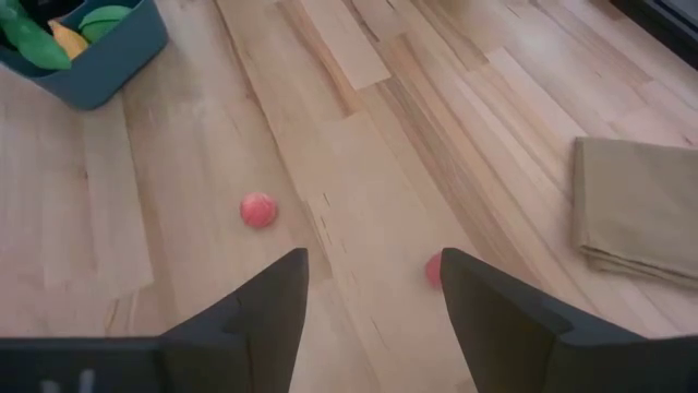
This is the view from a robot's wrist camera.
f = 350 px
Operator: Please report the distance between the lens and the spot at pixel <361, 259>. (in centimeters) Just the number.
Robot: 28.4
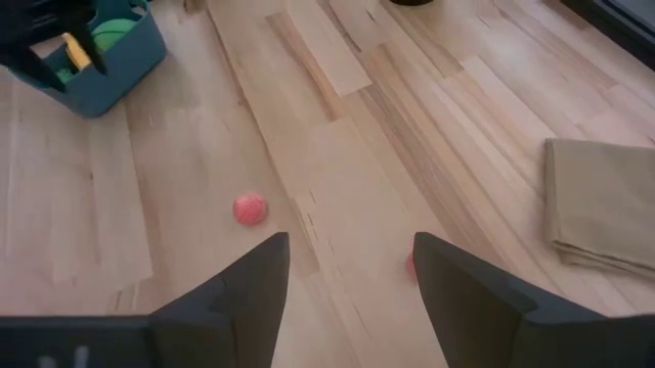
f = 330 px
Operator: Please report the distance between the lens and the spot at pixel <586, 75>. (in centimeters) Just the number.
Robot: 34.0
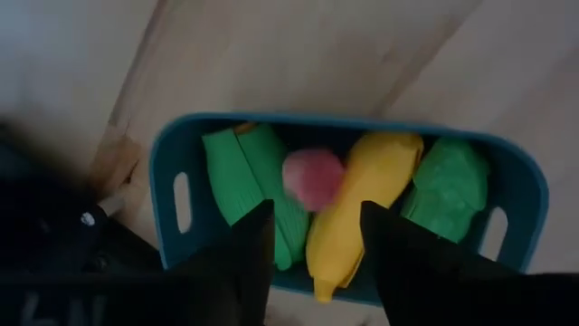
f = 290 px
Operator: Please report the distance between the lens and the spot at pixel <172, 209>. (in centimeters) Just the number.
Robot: 14.5
